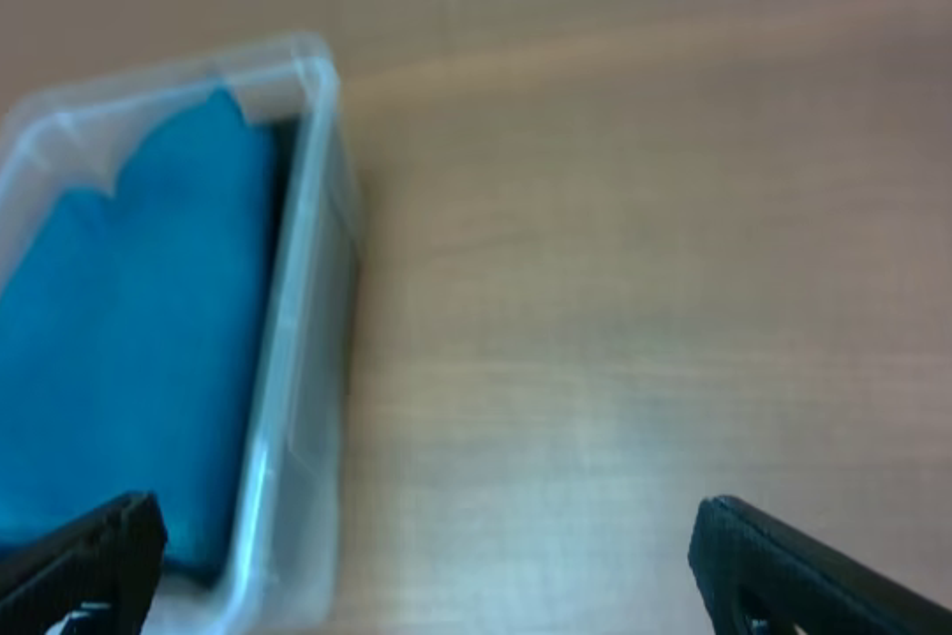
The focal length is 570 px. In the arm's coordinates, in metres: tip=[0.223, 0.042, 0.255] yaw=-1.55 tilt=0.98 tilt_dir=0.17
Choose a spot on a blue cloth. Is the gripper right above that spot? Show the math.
Blue cloth: at (97, 404)
Where the gripper would land: (530, 615)
Gap right in the image ≈ -0.208 m
Gap up in the image ≈ 0.092 m
Image right, in the arm's axes = (cos(yaw), sin(yaw)) = (cos(-1.55), sin(-1.55)) = (0.021, -1.000)
Image up, in the arm's axes = (-sin(yaw), cos(yaw)) = (1.000, 0.021)
Move = gap right × image right + gap up × image up = -0.208 × (0.021, -1.000) + 0.092 × (1.000, 0.021) = (0.088, 0.210) m
Goal = tip + move = (0.223, 0.042) + (0.088, 0.210) = (0.311, 0.252) m
Distance to move = √(0.088² + 0.210²) = 0.228 m
Lined up (within 0.02 m)? 0.228 ≥ 0.02, so no
